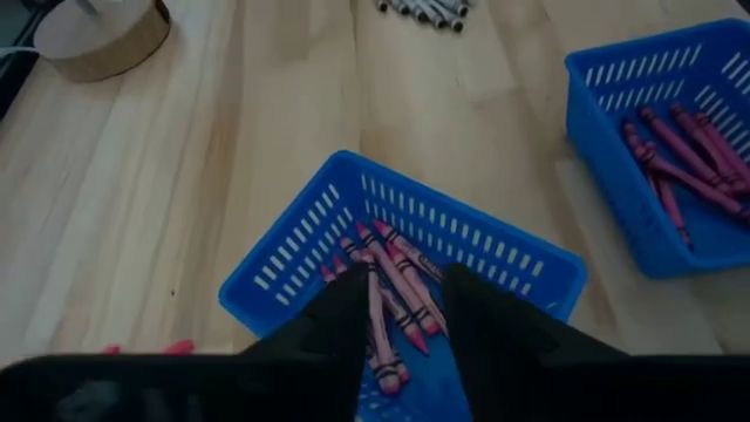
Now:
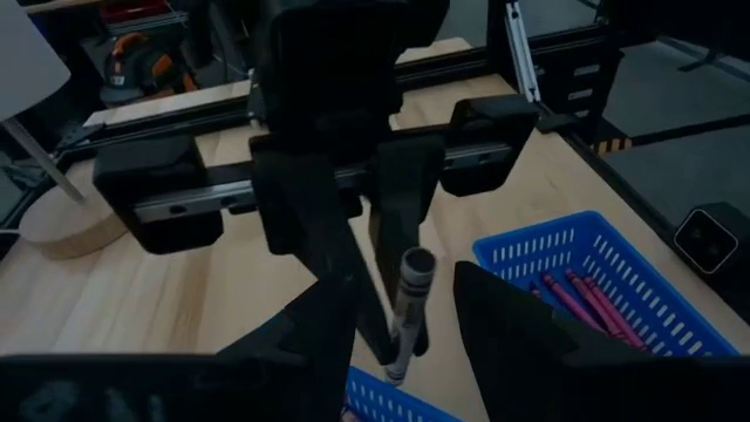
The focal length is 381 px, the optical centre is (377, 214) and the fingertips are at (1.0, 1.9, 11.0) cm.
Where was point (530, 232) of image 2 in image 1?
[641, 47]
